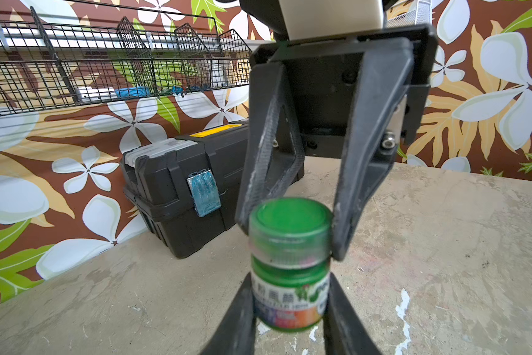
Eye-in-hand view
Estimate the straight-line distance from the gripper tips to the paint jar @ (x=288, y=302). About 2.8 centimeters.
